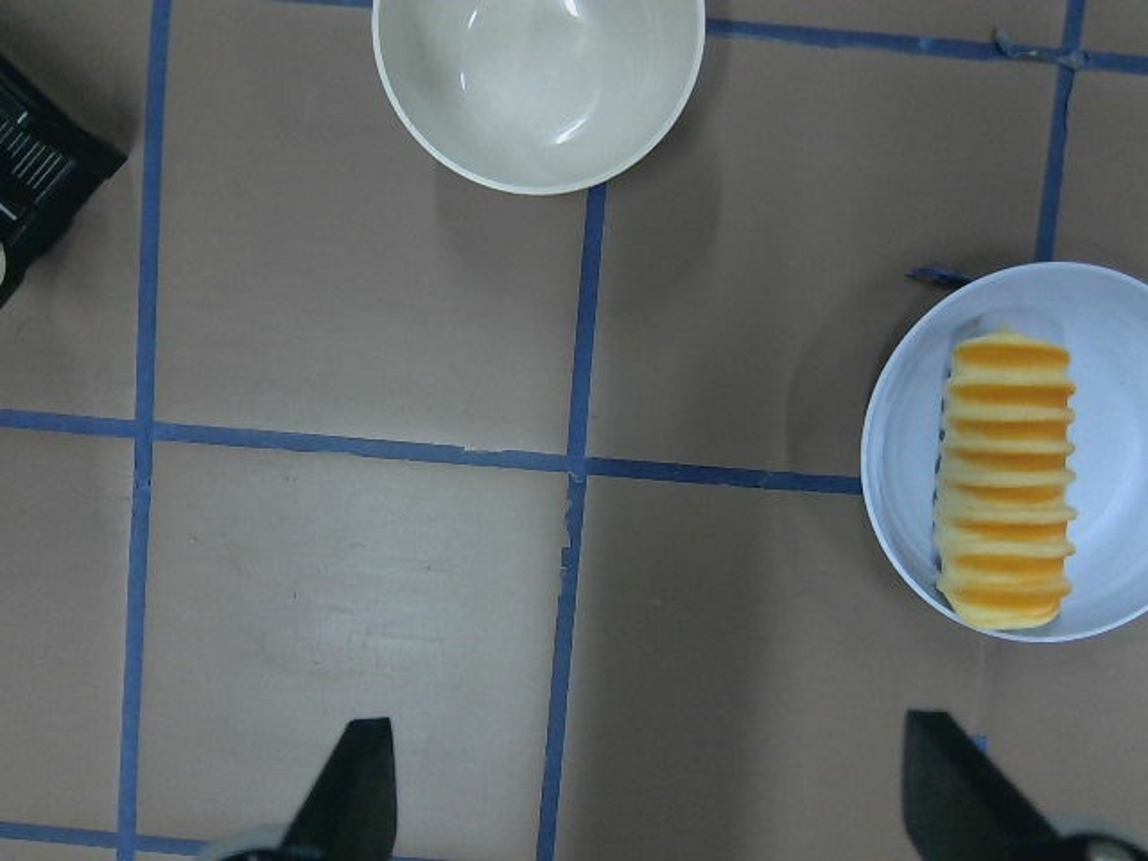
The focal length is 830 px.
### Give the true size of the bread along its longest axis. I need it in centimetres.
15

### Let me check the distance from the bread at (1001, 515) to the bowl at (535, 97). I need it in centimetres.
32

